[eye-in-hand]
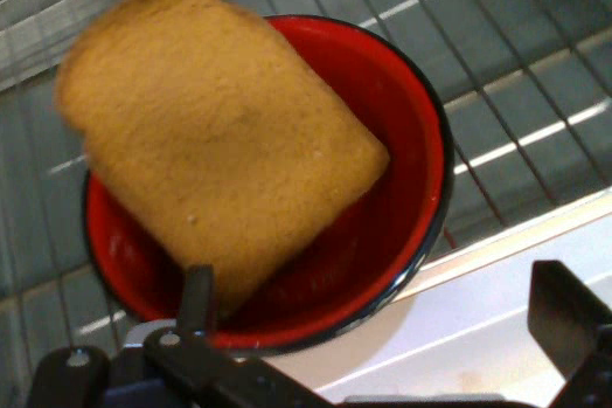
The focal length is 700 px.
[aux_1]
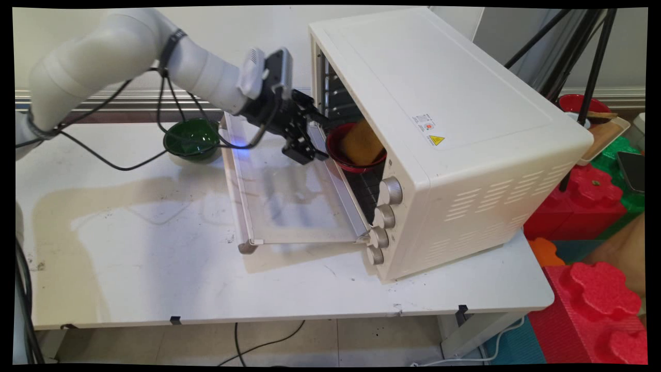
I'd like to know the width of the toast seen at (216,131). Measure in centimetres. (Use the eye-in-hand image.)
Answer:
About 13.4 centimeters
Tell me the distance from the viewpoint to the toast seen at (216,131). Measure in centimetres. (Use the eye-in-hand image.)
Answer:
About 30.6 centimeters
